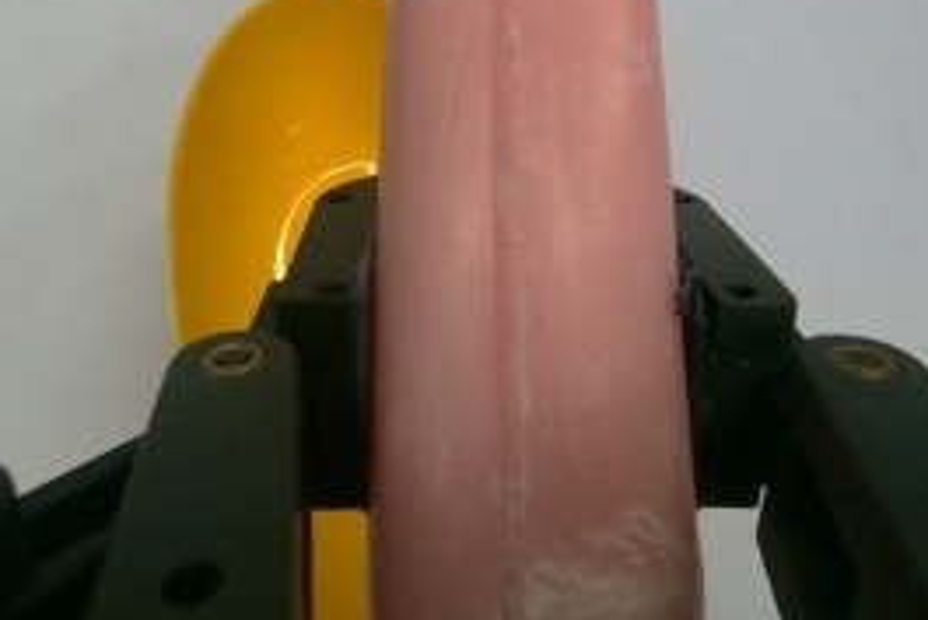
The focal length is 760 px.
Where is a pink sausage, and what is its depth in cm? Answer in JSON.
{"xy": [534, 516], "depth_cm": 7.3}
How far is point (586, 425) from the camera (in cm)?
7.5
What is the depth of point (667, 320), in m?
0.082
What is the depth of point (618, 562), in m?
0.072
